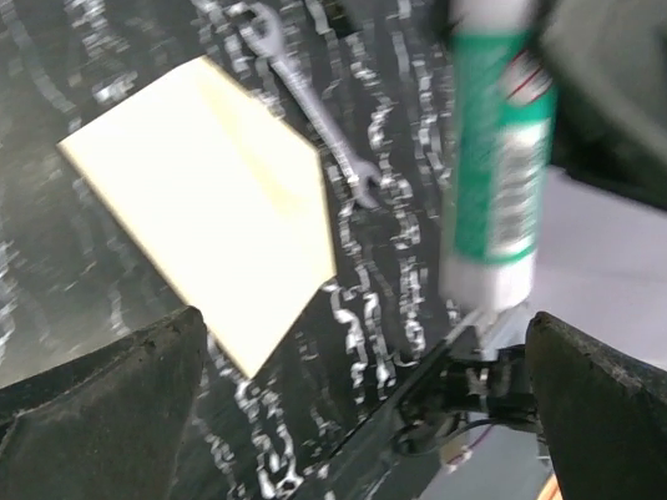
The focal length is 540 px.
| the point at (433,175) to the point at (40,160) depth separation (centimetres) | 35.6 |
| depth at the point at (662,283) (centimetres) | 73.3 |
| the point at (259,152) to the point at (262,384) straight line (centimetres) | 19.3 |
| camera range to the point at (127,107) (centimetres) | 37.4 |
